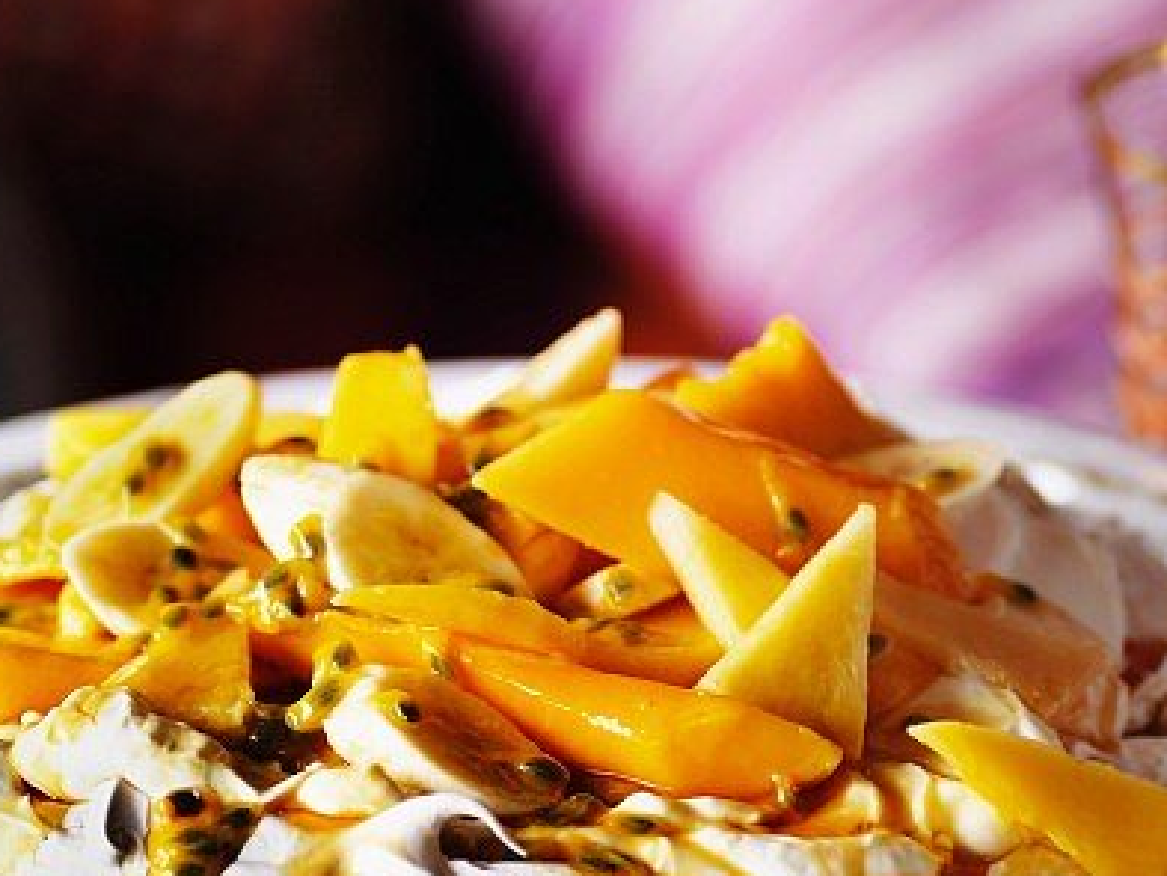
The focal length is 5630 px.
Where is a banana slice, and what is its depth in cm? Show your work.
Location: (366, 527)
Opposite edges: (239, 488), (518, 568)
Size in the image = √((518 − 239)² + (568 − 488)²) = 290 px
Actual size ≈ 5.0 cm
Distance = focal length × actual size / size in the image = 5630 × 5.0 / 290 = 97.1 cm
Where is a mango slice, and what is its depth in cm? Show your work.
Location: (717, 482)
Opposite edges: (494, 461), (951, 541)
Size in the image = √((951 − 494)² + (541 − 461)²) = 464 px
Actual size ≈ 8.0 cm
Distance = focal length × actual size / size in the image = 5630 × 8.0 / 464 = 97.1 cm
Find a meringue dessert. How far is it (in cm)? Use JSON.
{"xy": [494, 755], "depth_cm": 94.5}
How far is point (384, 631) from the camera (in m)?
0.960
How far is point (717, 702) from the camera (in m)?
0.931
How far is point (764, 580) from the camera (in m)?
0.952
